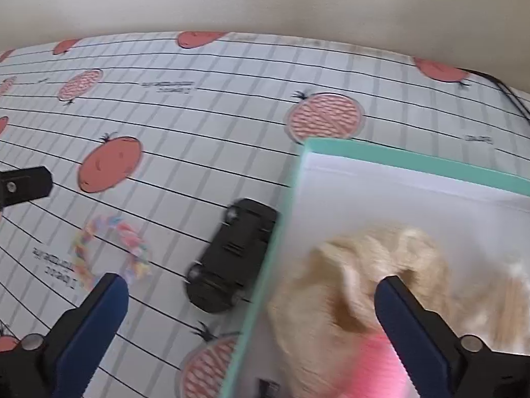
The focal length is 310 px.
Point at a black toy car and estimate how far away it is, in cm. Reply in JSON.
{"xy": [227, 267], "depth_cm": 18.7}
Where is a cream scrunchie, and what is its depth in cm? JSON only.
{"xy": [321, 308], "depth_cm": 14.7}
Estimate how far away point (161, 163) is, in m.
0.27
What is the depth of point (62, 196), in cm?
27.5
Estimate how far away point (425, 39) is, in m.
0.31
